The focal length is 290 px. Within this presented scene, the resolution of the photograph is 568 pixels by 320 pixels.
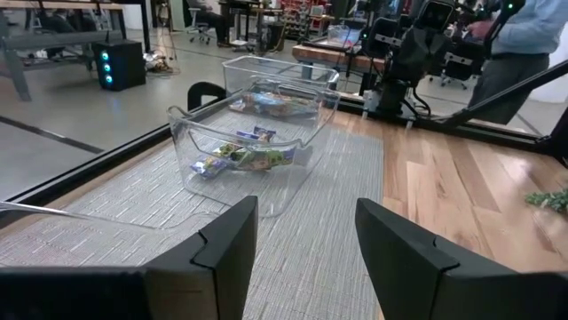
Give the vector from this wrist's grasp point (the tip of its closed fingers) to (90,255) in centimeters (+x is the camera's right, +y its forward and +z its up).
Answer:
(-20.4, 17.2, -7.3)

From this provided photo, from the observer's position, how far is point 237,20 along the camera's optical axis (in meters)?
5.28

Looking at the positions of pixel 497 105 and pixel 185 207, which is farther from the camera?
pixel 497 105

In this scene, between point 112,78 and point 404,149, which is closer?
point 404,149

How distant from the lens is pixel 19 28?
8.968ft

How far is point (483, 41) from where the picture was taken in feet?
1.58

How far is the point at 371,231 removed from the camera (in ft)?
0.30

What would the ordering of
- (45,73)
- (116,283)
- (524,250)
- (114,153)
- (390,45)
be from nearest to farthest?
(116,283)
(524,250)
(114,153)
(390,45)
(45,73)

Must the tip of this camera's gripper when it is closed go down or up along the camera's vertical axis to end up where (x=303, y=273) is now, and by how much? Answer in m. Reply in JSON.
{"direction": "down", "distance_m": 0.093}

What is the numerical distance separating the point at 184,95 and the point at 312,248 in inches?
130.44

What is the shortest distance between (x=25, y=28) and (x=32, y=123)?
47.04 inches

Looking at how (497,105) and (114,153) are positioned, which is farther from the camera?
(497,105)

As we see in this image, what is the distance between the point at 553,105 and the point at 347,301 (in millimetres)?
5123

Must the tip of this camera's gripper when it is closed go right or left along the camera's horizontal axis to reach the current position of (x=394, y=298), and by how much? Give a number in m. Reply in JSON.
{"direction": "right", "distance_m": 0.020}

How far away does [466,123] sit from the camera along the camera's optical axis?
2.292ft

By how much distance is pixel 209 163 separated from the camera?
16.17 inches

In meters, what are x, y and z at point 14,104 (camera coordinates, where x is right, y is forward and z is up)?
(-2.436, 2.553, 0.523)

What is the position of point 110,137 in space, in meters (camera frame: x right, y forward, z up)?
(-1.376, 2.235, 0.199)

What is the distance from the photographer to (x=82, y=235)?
302 mm

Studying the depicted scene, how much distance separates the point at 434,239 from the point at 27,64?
3.90 meters

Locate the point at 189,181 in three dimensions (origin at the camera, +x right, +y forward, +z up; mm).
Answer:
(-135, 402, -27)

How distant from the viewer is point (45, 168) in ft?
5.89

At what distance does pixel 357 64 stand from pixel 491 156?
1305mm

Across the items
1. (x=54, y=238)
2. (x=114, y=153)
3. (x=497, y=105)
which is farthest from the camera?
(x=497, y=105)

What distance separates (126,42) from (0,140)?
1.63 meters

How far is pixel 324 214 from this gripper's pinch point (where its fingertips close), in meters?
0.27

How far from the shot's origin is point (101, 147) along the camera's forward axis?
209.8 centimetres
